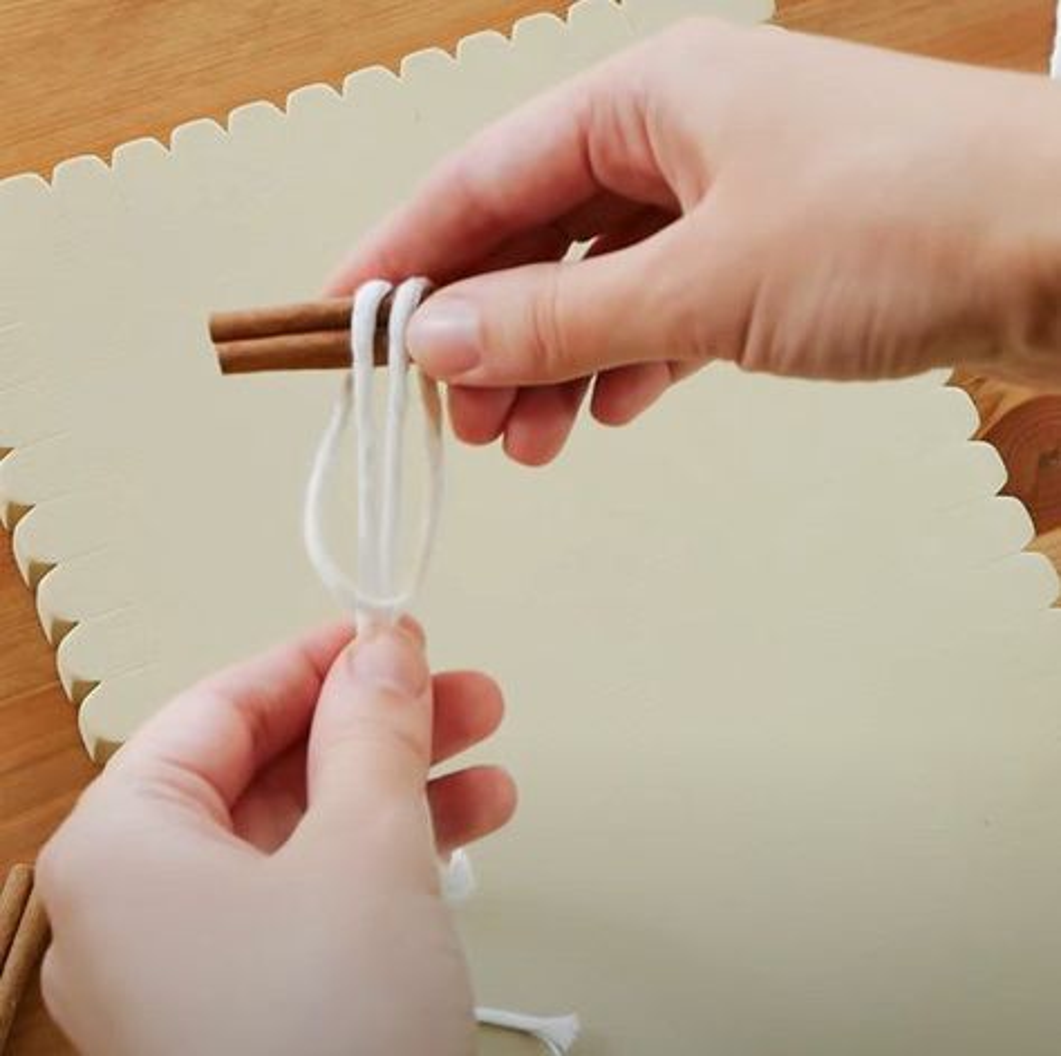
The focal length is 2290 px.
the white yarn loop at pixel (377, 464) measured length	6.7 centimeters
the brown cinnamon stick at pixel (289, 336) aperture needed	1.3 centimeters
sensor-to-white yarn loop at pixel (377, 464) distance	47.8 centimeters
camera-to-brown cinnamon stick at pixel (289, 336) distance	46.9 centimeters
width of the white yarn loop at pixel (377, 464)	2.6 centimeters
